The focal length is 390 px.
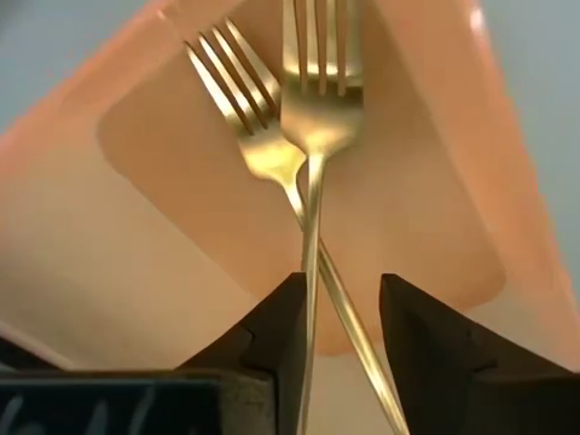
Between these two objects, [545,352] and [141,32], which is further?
[545,352]

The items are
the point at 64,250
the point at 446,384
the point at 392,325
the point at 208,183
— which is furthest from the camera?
the point at 64,250

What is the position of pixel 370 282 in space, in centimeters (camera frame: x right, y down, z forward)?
(3.7, 3.0, 17.9)

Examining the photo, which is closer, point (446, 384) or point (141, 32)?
point (446, 384)

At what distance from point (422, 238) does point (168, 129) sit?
108 mm

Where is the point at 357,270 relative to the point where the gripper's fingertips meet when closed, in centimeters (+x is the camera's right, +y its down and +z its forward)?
(1.5, 0.4, 6.6)

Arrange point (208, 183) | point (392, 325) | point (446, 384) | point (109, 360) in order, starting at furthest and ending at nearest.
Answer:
1. point (109, 360)
2. point (208, 183)
3. point (392, 325)
4. point (446, 384)

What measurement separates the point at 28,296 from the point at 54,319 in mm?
18

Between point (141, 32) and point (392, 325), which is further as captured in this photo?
point (141, 32)

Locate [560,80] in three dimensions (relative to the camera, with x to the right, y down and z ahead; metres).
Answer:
(0.086, -0.044, 0.120)

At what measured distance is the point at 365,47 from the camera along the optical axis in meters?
0.118

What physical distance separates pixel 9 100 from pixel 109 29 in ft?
0.152

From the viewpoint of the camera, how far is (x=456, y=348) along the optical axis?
0.063m

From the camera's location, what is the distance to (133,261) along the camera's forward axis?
0.177 metres

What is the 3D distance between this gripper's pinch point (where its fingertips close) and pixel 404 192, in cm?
5.8

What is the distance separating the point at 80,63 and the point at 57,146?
3.4cm

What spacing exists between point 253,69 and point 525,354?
0.343ft

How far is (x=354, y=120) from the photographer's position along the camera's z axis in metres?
0.120

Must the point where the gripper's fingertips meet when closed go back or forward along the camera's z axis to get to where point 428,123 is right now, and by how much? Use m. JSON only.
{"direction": "forward", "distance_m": 0.023}

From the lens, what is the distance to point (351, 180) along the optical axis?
14.7 centimetres

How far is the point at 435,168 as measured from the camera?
0.466 feet

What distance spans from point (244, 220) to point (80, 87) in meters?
0.073

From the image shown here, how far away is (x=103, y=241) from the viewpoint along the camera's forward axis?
17.1 cm

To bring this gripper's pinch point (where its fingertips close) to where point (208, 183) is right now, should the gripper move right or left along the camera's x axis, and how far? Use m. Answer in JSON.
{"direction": "left", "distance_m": 0.046}

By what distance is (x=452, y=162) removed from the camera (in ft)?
0.460

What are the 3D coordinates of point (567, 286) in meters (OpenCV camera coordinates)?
(0.130, 0.033, 0.176)

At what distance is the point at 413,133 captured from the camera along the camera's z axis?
13.4 cm
